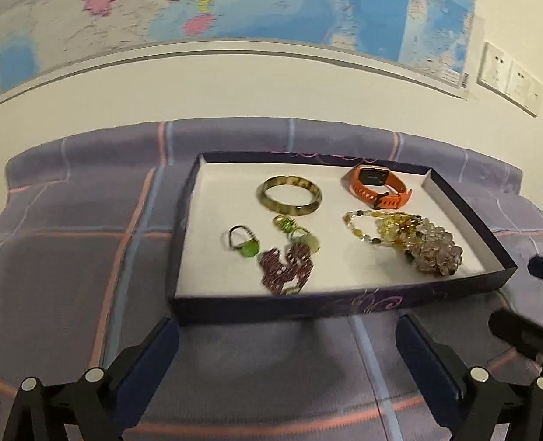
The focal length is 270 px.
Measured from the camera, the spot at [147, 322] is 152 millimeters away.
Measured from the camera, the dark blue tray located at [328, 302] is 152 millimeters away.
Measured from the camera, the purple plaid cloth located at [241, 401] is 119 millimeters away.
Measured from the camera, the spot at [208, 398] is 119 millimeters away.
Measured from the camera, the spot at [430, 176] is 314 millimeters away.
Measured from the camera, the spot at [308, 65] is 317 millimeters away.
